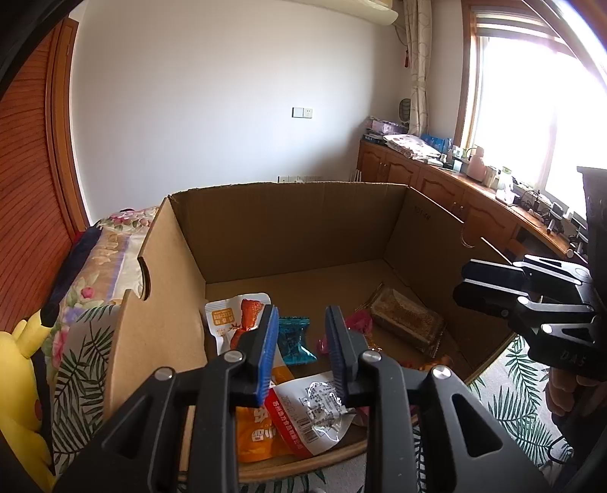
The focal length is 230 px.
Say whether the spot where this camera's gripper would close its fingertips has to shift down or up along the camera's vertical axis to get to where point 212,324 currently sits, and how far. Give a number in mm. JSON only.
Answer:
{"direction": "down", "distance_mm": 39}

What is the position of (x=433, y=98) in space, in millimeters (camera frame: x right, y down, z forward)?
(1100, -1288, 1402)

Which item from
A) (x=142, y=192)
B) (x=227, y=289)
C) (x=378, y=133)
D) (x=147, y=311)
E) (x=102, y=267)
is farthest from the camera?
(x=378, y=133)

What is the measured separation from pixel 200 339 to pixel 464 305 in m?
0.221

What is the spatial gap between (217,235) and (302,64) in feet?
6.022

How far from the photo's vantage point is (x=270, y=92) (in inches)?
57.63

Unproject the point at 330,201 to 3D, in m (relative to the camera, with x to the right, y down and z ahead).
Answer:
(0.033, -0.059, 0.267)

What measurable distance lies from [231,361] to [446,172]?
5.138 ft

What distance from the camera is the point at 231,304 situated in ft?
0.755

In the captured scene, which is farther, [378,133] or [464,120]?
[378,133]

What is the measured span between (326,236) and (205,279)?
0.163 m

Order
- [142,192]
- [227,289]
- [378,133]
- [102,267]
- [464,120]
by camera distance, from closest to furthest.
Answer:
[227,289] → [102,267] → [464,120] → [142,192] → [378,133]

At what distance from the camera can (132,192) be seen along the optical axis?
1495 millimetres

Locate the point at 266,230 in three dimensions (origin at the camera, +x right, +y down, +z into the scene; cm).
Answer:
(-4.0, -2.4, 26.3)

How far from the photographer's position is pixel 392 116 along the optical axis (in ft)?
6.105

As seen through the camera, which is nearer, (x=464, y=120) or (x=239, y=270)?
(x=239, y=270)

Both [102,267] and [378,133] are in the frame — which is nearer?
[102,267]

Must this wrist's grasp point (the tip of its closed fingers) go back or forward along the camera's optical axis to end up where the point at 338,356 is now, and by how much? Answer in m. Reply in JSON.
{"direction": "back", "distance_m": 0.048}

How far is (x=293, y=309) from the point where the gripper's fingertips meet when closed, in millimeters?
135

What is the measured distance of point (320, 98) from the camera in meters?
1.605

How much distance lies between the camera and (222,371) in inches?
2.66

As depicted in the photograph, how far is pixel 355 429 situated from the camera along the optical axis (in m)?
0.152

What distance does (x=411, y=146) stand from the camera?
4.677ft

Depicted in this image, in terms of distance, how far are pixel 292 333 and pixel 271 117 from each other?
1.790 metres

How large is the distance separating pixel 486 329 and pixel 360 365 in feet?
0.667

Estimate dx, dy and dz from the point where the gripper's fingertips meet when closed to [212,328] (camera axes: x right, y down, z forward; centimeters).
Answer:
(-8.9, 4.2, 8.2)

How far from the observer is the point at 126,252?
661mm
